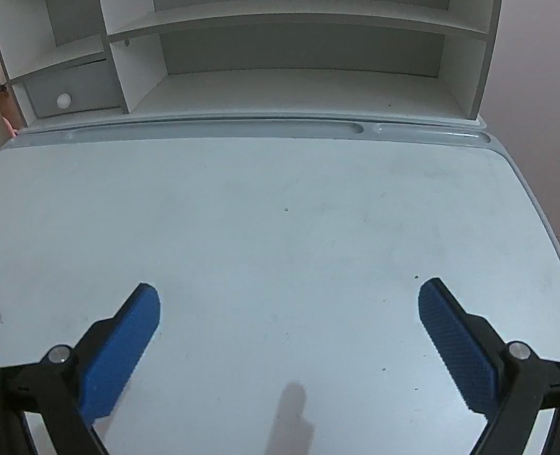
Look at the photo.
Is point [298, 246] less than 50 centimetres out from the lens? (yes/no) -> yes
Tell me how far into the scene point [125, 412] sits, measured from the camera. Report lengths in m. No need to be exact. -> 0.16 metres
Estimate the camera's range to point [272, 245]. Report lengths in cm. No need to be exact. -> 25 centimetres
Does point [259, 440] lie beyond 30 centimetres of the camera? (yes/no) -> no
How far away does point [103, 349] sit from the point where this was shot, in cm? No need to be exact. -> 7 centimetres
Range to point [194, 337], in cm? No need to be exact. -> 20 centimetres
